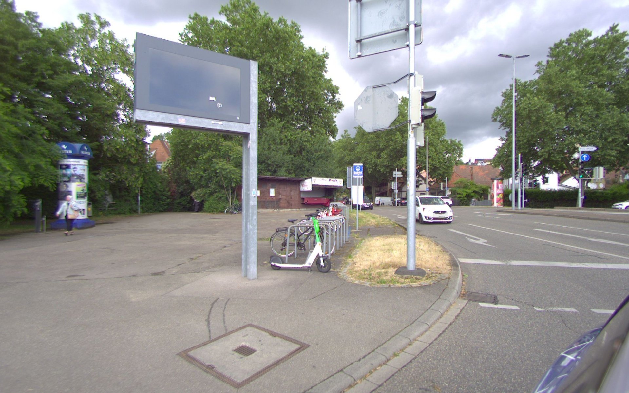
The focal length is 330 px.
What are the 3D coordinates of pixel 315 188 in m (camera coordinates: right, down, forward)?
(0.51, -0.40, 30.30)

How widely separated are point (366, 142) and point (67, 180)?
5211 cm

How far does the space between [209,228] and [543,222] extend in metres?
15.8

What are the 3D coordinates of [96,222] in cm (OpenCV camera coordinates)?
(-1272, 172, 1938)

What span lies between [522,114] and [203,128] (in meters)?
43.3

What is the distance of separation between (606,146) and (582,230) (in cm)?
2927

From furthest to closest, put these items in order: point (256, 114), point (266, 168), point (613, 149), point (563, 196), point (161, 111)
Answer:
point (563, 196), point (613, 149), point (266, 168), point (256, 114), point (161, 111)

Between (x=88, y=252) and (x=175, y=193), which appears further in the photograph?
(x=175, y=193)

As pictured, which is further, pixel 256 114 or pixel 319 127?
pixel 319 127

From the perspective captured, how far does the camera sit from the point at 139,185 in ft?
88.4

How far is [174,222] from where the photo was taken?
18158 mm

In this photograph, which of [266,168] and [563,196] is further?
[563,196]

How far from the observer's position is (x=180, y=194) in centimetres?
3434

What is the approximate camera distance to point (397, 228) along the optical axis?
15010mm

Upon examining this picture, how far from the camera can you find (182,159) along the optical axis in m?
34.9

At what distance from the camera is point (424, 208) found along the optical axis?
1721 centimetres

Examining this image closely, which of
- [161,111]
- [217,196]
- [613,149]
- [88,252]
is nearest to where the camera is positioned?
[161,111]

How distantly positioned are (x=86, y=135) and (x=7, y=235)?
38.9 feet

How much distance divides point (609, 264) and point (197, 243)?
429 inches

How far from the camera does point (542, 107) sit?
1428 inches

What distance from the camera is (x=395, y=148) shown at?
181 ft

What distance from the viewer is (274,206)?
2720cm

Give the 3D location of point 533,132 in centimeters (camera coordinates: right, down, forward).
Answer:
(2575, -665, 3749)
